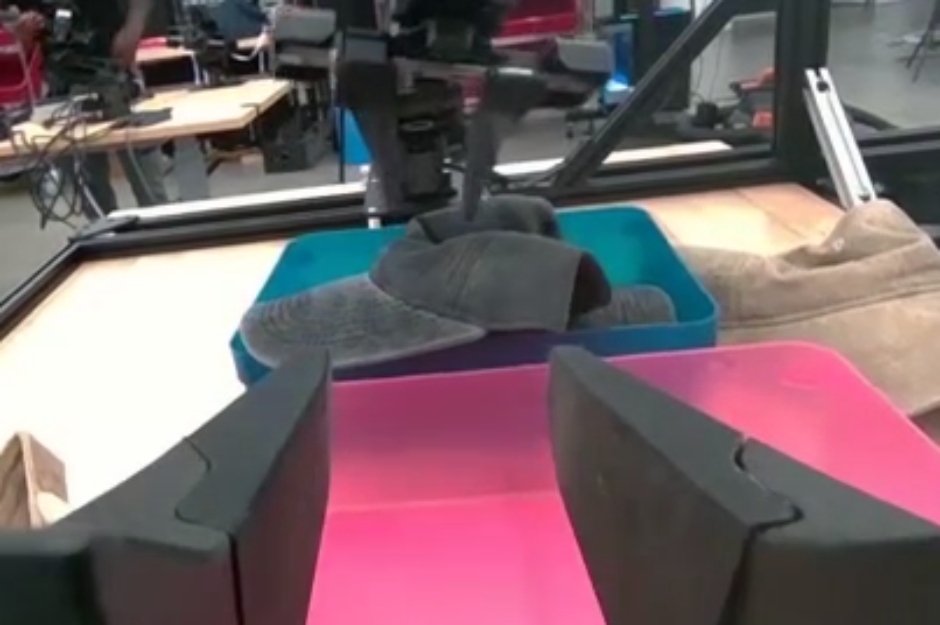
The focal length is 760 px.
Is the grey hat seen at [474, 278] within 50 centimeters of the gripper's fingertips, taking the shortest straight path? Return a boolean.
true
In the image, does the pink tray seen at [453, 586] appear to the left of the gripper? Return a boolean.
false
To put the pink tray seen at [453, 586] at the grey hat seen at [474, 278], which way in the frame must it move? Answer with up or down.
up
